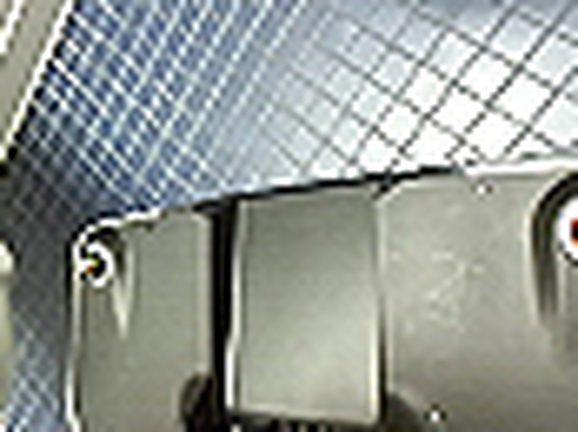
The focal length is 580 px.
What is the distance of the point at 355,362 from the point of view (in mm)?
574

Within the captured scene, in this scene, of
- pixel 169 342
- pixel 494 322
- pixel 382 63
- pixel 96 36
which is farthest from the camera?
pixel 96 36

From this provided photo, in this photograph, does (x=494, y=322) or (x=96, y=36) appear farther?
(x=96, y=36)

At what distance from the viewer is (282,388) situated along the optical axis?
0.609m

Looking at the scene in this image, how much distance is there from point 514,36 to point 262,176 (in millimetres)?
395

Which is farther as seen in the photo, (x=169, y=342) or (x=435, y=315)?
(x=169, y=342)

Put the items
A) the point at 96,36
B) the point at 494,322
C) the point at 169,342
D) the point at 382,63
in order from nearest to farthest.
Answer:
the point at 494,322 → the point at 169,342 → the point at 382,63 → the point at 96,36

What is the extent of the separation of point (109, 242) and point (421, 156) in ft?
1.427

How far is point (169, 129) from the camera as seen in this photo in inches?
41.40

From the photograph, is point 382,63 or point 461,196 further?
point 382,63

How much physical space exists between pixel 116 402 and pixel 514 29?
66.9 centimetres

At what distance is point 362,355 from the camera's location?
57.2 cm

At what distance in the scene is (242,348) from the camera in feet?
2.100

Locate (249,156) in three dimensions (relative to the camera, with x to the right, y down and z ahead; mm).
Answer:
(-68, -99, 965)

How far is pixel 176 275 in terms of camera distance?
26.44 inches

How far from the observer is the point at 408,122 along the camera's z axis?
32.87 inches

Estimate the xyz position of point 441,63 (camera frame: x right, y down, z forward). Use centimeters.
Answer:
(19.6, -20.1, 81.3)

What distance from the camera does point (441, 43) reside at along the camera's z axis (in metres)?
0.813

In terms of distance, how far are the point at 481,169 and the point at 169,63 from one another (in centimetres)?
70.3

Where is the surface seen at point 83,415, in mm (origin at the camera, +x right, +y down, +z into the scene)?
(-265, 258, 711)

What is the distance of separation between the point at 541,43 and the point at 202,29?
0.530 metres

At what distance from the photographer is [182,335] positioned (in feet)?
2.133

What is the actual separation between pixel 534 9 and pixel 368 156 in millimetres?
263
